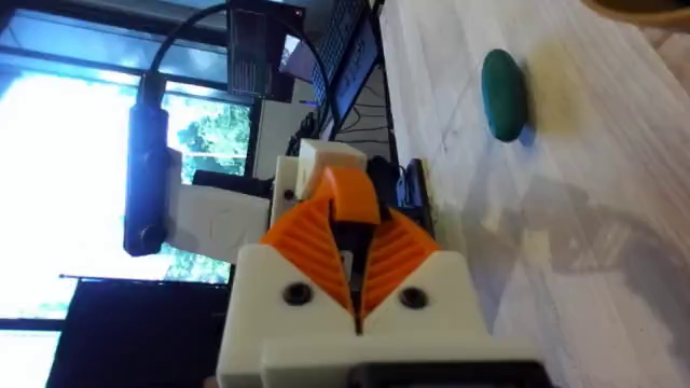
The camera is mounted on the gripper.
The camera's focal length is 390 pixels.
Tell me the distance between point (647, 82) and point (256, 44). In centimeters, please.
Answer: About 205.9 cm
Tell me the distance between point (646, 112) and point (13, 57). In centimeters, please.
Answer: About 383.7 cm
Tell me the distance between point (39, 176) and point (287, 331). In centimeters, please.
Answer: About 320.9 cm
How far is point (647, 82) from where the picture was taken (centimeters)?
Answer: About 22.8 cm
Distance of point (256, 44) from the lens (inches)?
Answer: About 80.8 in
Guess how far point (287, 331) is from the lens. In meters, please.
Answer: About 0.126 m
